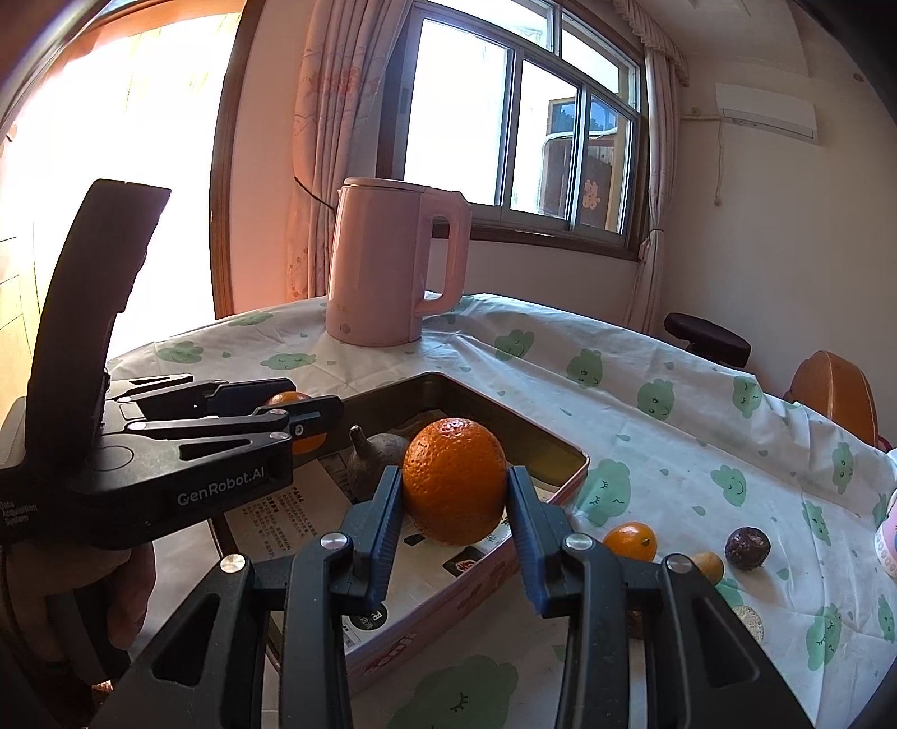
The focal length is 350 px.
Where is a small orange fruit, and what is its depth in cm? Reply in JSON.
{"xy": [456, 466], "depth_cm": 10.6}
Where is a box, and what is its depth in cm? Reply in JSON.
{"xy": [294, 517], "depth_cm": 18.6}
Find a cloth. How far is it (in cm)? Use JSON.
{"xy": [693, 451], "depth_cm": 27.9}
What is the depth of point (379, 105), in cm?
83.3
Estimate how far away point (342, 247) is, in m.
0.40
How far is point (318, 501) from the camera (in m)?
0.20
